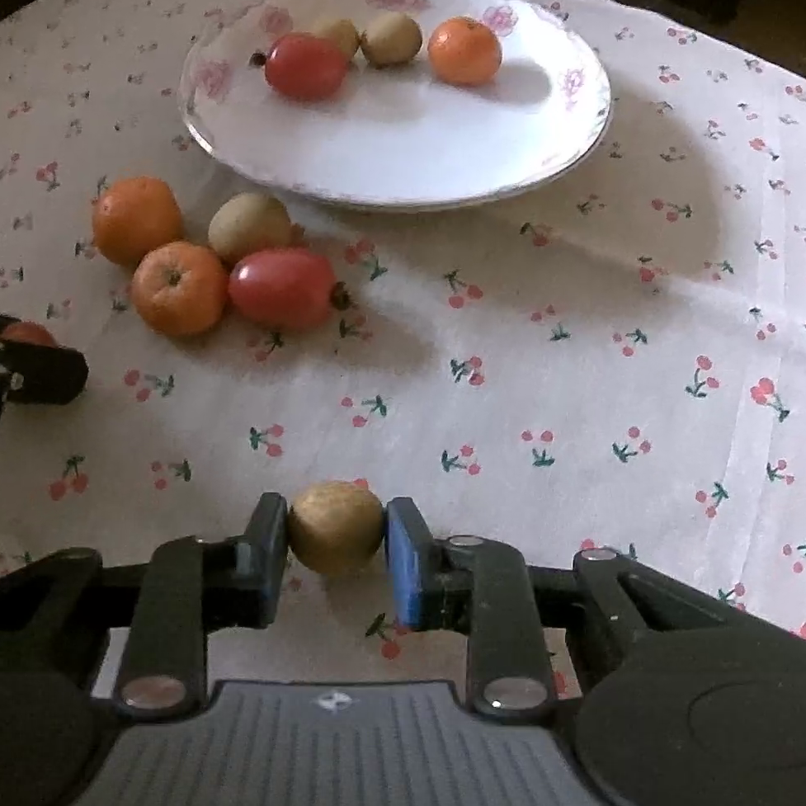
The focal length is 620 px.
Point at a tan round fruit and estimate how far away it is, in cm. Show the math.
Location: (334, 525)
Edges: (336, 481), (336, 574)
Apparent span = 574 - 481 = 93 px
Actual span ≈ 2.2 cm
Distance from the camera = focal length × actual span / apparent span = 620 × 2.2 / 93 = 14.7 cm
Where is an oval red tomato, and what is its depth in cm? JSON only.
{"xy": [307, 68], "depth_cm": 24.9}
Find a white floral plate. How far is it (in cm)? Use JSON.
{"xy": [407, 143], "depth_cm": 24.8}
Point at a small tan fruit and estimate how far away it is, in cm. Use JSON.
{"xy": [393, 38], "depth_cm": 26.0}
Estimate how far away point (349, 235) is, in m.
0.230
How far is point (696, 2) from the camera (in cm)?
76.1
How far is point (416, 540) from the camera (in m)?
0.111
